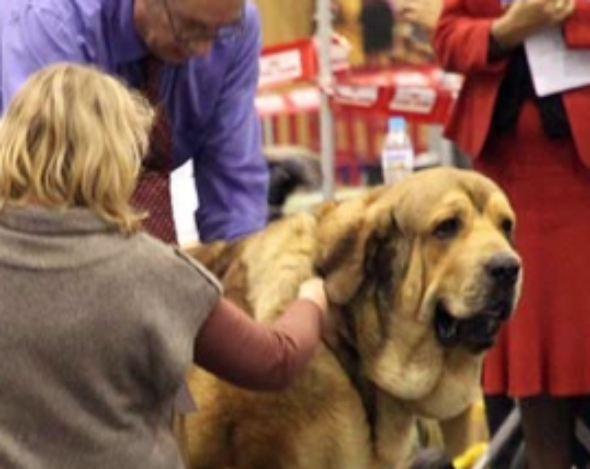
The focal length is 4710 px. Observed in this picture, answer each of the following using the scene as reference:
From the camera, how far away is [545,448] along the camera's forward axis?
11500 millimetres

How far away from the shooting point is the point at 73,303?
7936 millimetres

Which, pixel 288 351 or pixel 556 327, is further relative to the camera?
pixel 556 327

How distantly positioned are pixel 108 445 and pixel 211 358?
0.90ft

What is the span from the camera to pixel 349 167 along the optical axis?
23553mm

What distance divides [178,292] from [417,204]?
47.7 inches

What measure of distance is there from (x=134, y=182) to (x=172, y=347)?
35 cm

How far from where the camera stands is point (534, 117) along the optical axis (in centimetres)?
1142

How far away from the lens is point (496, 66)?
37.5 feet

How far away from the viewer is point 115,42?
28.2ft

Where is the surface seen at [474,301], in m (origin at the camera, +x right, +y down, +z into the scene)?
(0.34, 0.13, 9.01)

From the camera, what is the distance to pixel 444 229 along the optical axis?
29.8 ft

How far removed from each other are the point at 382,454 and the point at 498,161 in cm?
264

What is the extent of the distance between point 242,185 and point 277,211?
19.5ft

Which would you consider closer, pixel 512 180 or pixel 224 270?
pixel 224 270

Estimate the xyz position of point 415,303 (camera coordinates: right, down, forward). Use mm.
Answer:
(231, 132, 9015)

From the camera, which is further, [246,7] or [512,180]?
[512,180]

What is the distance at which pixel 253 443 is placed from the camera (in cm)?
884

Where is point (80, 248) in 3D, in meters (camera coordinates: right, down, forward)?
(-0.36, 0.02, 7.95)

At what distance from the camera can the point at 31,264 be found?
7.95m

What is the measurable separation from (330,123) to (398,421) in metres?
5.33
